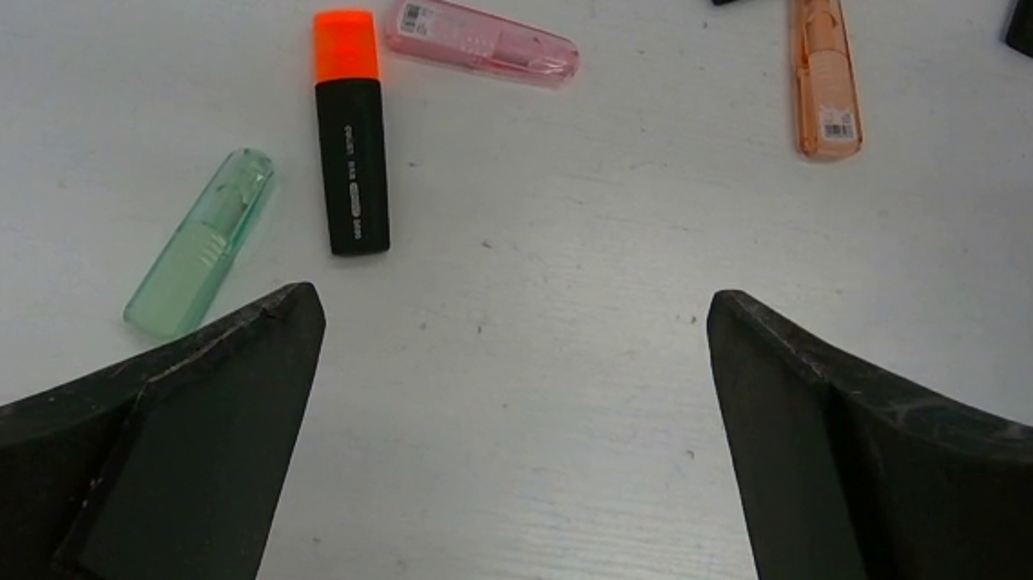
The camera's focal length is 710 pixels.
**How wide does the hand have to open to take the orange cap located at (343, 35)? Answer in inches.**
About 1.0 in

**How far does the camera sit from the orange-capped highlighter located at (823, 64)? Answer in inches.**
About 12.7 in

**Find the depth of the orange cap located at (343, 35). Answer in inches.**
About 11.9 in

